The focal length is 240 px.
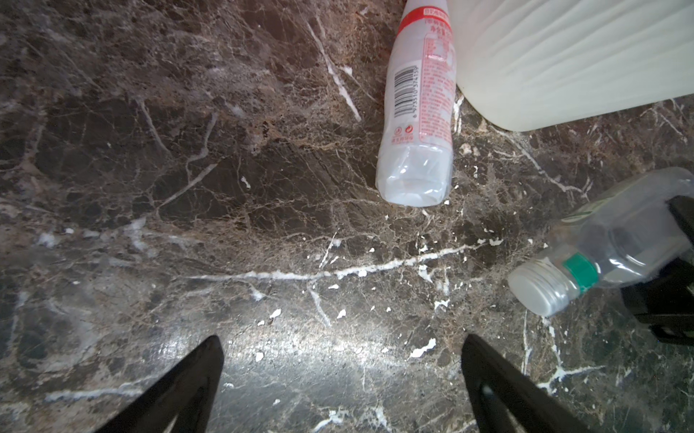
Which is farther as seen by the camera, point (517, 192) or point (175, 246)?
point (517, 192)

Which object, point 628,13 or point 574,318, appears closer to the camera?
point 628,13

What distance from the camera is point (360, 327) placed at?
21.0 cm

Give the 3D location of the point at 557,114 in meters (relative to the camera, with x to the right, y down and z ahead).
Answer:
(0.197, -0.082, 0.221)

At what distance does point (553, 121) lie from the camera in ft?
0.774

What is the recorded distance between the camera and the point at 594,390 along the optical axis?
32.5cm

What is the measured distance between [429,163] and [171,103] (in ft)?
0.587

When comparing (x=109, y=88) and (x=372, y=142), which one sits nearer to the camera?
(x=109, y=88)

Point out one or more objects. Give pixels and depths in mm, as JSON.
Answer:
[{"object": "red-capped bottle", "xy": [417, 112], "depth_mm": 173}]

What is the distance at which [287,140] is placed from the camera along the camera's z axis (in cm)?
19.3

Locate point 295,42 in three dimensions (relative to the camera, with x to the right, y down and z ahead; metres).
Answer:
(-0.036, -0.127, 0.197)

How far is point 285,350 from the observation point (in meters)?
0.188

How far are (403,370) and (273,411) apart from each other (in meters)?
0.117

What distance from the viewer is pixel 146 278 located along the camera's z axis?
15.8 centimetres

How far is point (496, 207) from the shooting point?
0.882ft

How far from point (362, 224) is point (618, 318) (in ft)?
1.393

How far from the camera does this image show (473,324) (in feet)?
0.833

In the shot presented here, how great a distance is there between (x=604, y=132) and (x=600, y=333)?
0.867 feet
